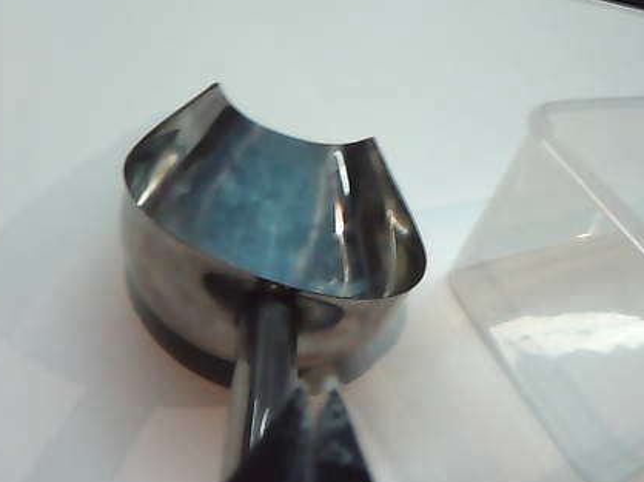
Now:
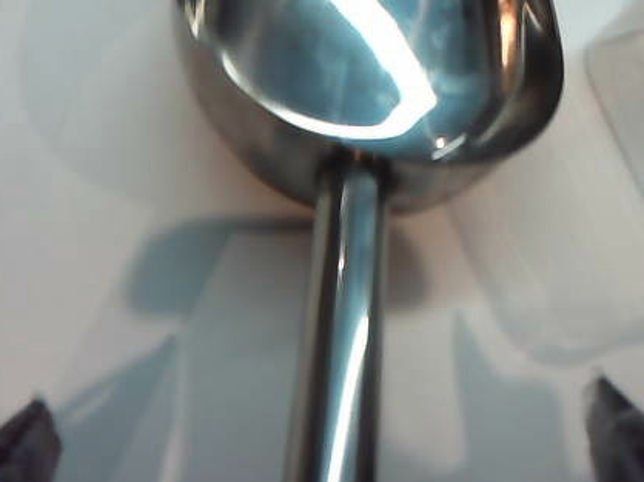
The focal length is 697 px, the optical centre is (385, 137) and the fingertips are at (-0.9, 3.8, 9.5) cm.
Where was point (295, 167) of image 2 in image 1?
[218, 317]
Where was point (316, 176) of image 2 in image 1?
[236, 317]
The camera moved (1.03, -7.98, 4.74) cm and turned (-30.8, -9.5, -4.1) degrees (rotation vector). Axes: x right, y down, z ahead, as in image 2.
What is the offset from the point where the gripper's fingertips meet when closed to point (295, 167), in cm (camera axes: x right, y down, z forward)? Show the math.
In image 1: (218, 317)
Lens distortion: small
With the camera's turn undone = (218, 317) rotated by (30.8, 9.5, 4.1) degrees = (339, -76)
Parallax in y = -76 - 167 = -243 px
Pixels from centre = -76 - 137 = -213 px
Depth = (focal length * move down - pixels from centre * move ahead) / parallax = (697 * (-7.98) - (-213) * 4.74) / (-243) = (-5562.06 - (-1009.62)) / (-243) = -4552.44 / (-243) = 18.7 cm
Right of the camera = (x - centre x) * depth / focal length = (295 - 385) * 18.7 / 697 = -2.4 cm
Down from the camera = (y - centre y) * depth / focal length = (167 - 137) * 18.7 / 697 = 0.8 cm
Offset = (right, down, depth) - fingertips = (-2.4, 0.8, 18.7) - (-0.9, 3.8, 9.5) = (-1.5, -3.0, 9.2) cm
If I closed now, would that point be between the fingertips? no
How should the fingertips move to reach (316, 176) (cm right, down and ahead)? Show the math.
In image 1: (236, 317)
Lens distortion: small
With the camera's turn undone = (236, 317) rotated by (30.8, 9.5, 4.1) degrees = (357, -74)
Parallax in y = -74 - 176 = -250 px
Pixels from centre = -74 - 137 = -211 px
Depth = (focal length * move down - pixels from centre * move ahead) / parallax = (697 * (-7.98) - (-211) * 4.74) / (-250) = (-5562.06 - (-1000.14)) / (-250) = -4561.92 / (-250) = 18.2 cm
Right of the camera = (x - centre x) * depth / focal length = (316 - 385) * 18.2 / 697 = -1.8 cm
Down from the camera = (y - centre y) * depth / focal length = (176 - 137) * 18.2 / 697 = 1.0 cm
Offset = (right, down, depth) - fingertips = (-1.8, 1.0, 18.2) - (-0.9, 3.8, 9.5) = (-0.9, -2.8, 8.7) cm
If I closed now, would that point be between the fingertips? no
